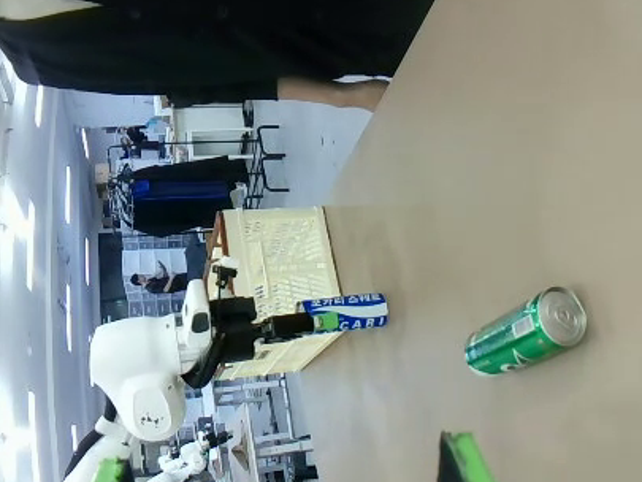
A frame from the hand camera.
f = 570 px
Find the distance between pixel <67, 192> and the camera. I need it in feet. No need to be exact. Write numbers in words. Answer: eighteen feet
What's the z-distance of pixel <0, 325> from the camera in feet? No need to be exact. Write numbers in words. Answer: twelve feet
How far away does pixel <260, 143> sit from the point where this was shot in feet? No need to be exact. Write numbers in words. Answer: seventeen feet
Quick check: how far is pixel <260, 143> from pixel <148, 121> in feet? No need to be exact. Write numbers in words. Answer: six feet
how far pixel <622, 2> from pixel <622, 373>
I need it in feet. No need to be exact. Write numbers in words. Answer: one foot
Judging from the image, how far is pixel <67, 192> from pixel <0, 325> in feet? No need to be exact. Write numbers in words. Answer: seven feet
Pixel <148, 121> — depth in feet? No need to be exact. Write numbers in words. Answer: twenty feet
